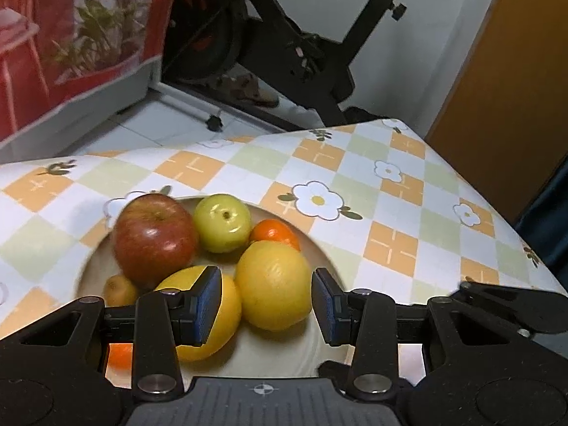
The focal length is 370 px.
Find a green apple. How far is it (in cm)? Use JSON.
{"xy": [221, 217], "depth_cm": 27.6}
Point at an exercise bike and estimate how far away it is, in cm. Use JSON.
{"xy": [213, 33], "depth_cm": 116.6}
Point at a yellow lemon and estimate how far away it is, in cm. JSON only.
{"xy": [273, 274], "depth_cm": 23.4}
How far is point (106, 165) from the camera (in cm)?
35.4
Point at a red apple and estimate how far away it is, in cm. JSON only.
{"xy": [156, 239], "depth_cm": 23.3}
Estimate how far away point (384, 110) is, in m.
1.383
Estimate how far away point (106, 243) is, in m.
0.254
